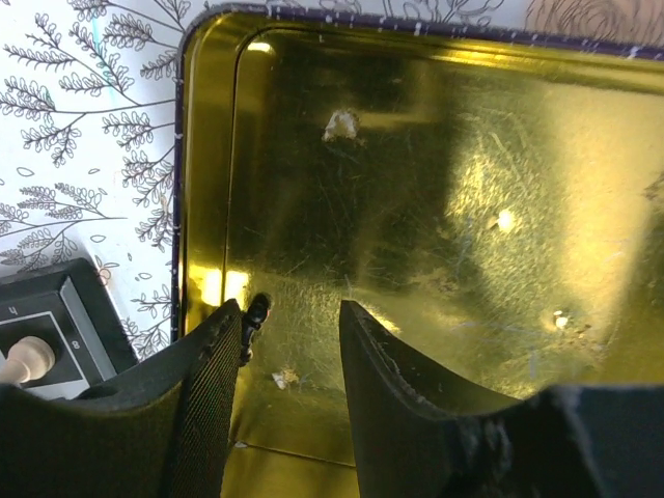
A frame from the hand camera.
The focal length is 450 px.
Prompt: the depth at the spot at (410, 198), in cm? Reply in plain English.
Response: The camera sees the spot at (410, 198) at a depth of 16 centimeters.

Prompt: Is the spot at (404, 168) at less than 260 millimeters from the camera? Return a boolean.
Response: True

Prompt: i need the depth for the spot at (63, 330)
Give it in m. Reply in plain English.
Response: From where the picture was taken, the spot at (63, 330) is about 0.17 meters away.

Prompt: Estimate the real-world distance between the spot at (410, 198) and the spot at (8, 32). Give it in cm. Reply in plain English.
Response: Going straight from the spot at (410, 198) to the spot at (8, 32) covers 15 centimeters.

